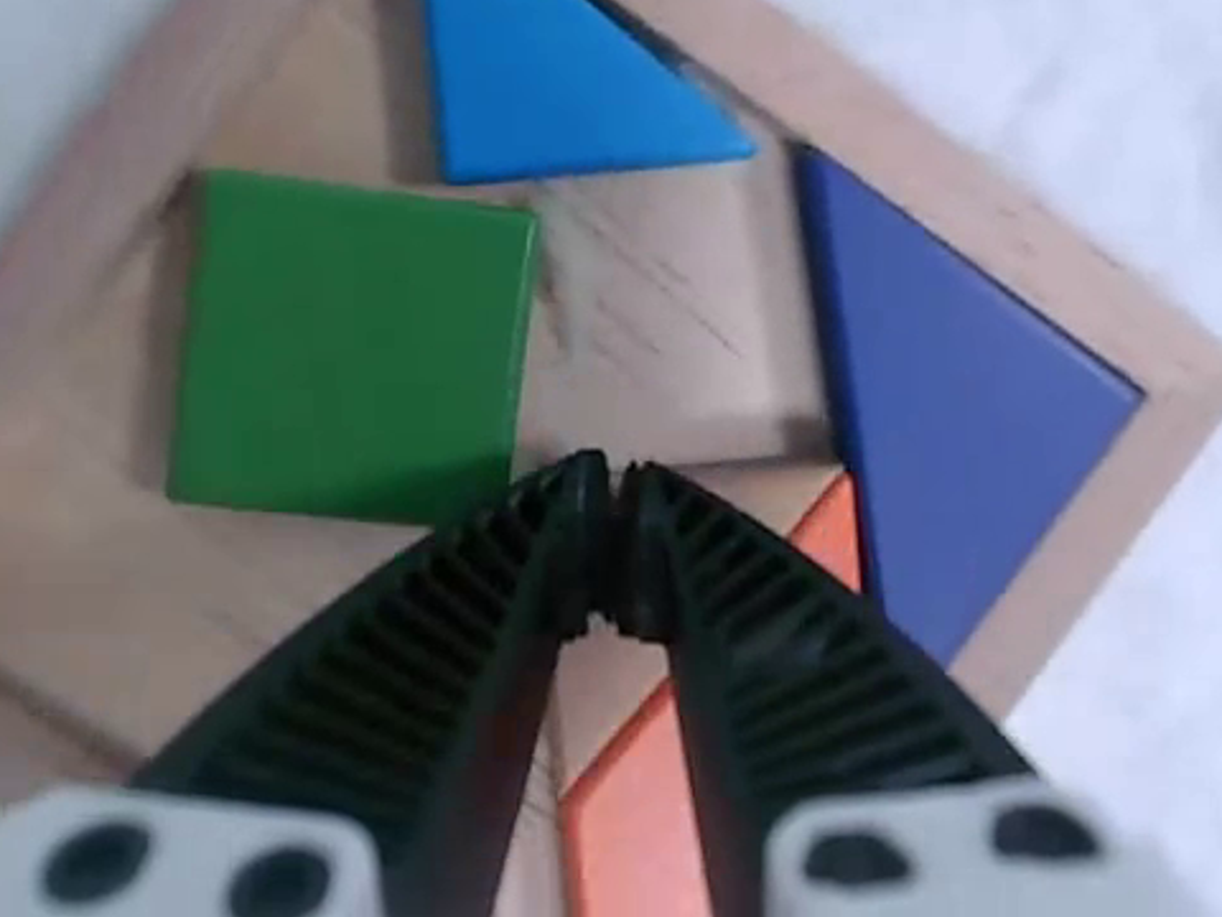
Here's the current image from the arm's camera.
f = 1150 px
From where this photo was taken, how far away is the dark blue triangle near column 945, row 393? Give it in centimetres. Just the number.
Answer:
13.2
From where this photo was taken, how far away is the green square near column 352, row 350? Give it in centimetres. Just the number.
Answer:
12.8
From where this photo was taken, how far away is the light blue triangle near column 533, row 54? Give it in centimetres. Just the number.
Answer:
12.7
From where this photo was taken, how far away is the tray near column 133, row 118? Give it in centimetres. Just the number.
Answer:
13.0
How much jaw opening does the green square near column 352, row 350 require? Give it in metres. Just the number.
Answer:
0.038
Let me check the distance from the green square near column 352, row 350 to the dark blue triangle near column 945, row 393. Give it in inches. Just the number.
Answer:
2.6
